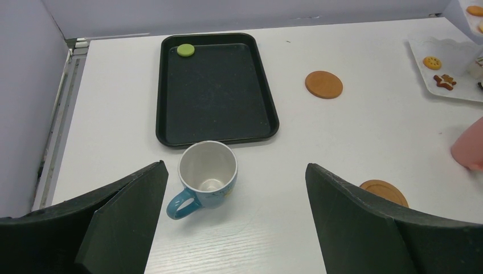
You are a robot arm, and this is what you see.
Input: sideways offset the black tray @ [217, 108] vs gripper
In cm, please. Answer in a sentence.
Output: The horizontal offset in the image from the tool tip to the black tray @ [217, 108] is 5.8 centimetres left.
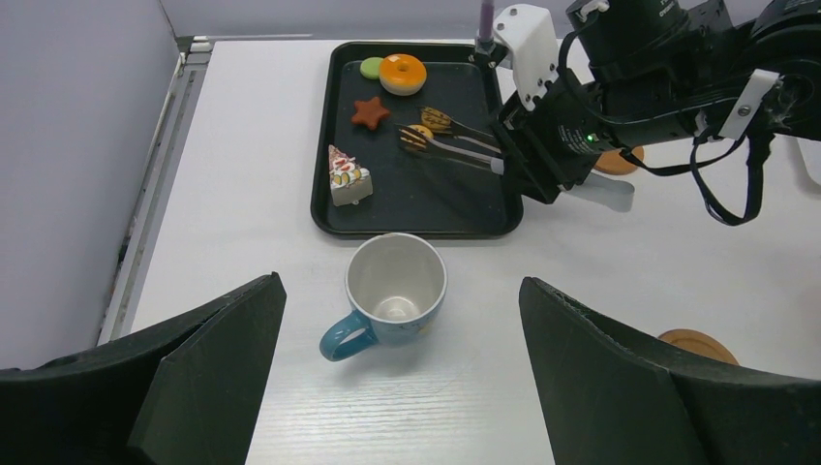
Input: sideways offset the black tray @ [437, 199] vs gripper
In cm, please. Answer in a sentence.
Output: The horizontal offset in the image from the tool tip to the black tray @ [437, 199] is 2.7 centimetres right.
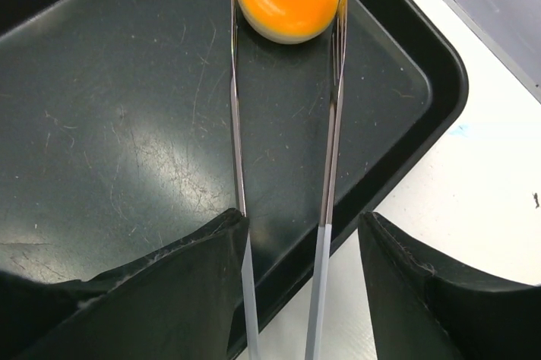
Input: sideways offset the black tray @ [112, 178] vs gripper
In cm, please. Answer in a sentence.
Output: The horizontal offset in the image from the tool tip to the black tray @ [112, 178] is 11.2 centimetres left.
